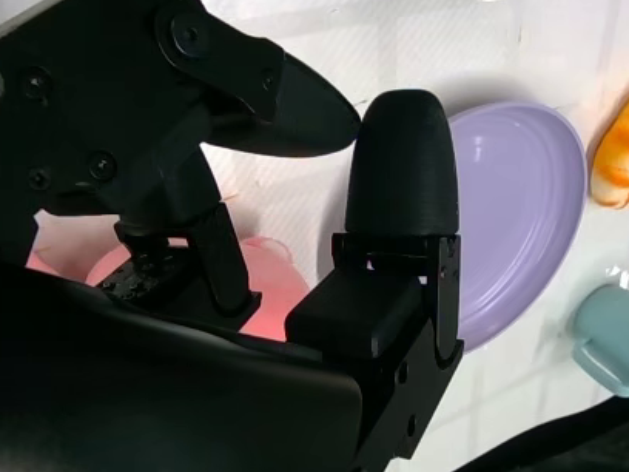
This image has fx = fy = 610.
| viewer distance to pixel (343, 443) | 0.084 m. |
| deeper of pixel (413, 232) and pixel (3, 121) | Pixel (413, 232). |
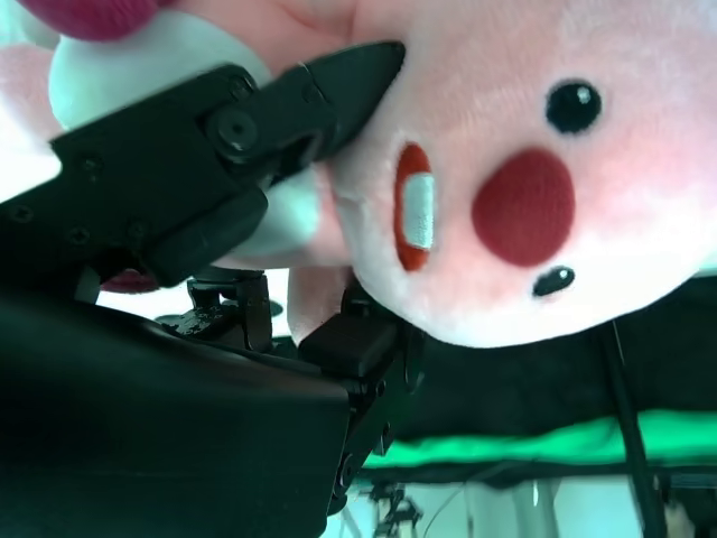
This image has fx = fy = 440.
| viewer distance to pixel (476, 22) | 0.082 m. |
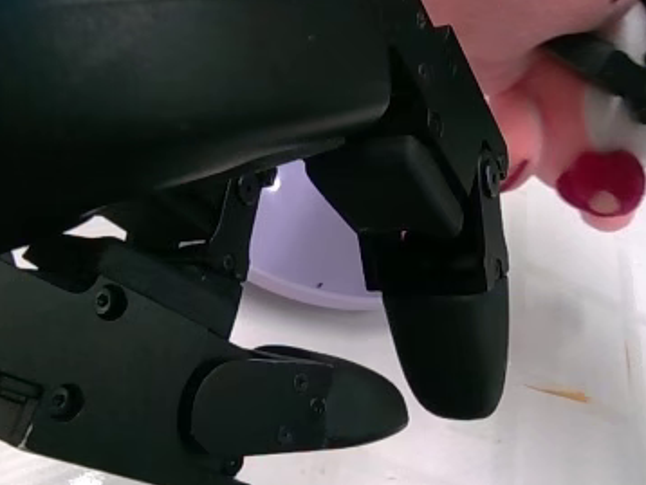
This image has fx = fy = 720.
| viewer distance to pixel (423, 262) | 0.134 m. |
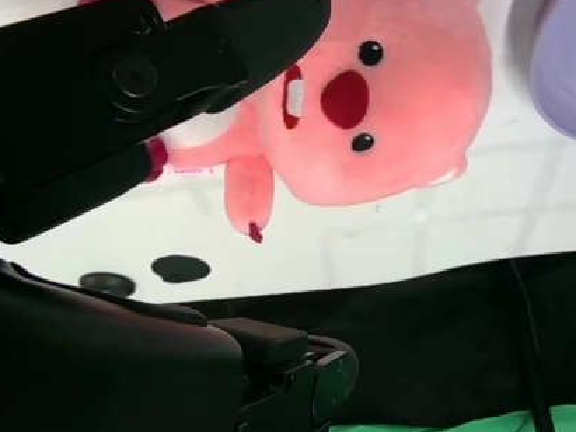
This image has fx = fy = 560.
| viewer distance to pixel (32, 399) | 0.059 m. |
